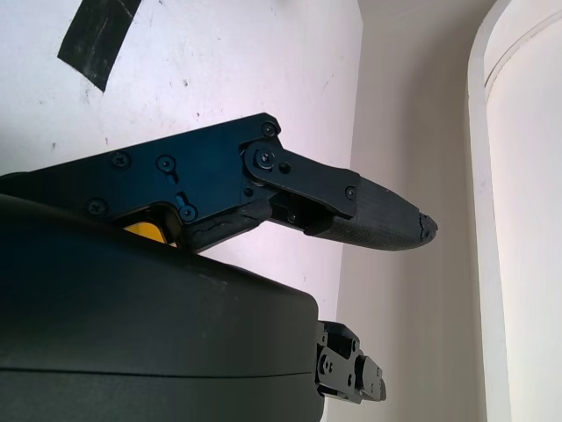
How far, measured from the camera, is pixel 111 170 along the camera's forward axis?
75mm

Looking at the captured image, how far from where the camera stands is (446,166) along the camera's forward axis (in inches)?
33.39

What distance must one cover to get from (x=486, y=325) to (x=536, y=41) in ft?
2.861

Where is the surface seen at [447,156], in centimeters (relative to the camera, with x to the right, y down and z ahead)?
(39.6, -13.7, 85.7)

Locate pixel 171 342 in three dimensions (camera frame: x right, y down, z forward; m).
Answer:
(-0.021, 0.023, 0.061)

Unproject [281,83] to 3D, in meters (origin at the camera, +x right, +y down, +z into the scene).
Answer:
(-0.009, -0.162, 0.436)

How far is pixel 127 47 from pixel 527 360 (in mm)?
796

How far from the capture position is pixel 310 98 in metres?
0.538

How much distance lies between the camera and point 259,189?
0.089 meters

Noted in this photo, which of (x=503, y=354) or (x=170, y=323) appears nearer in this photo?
(x=170, y=323)

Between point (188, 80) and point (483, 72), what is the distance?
2.569ft

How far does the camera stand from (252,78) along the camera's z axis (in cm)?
36.7

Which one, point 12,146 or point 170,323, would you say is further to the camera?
point 12,146

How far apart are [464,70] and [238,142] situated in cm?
105.0

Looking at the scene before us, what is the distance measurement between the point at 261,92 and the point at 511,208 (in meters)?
0.676

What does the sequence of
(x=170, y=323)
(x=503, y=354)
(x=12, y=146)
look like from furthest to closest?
(x=503, y=354), (x=12, y=146), (x=170, y=323)

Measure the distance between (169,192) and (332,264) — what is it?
0.605 metres

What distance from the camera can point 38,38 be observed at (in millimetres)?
167

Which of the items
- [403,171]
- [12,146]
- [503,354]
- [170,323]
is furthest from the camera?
[403,171]

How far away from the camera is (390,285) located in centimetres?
75.1

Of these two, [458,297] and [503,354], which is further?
[458,297]

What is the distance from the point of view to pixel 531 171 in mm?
799

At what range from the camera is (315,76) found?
55.9cm
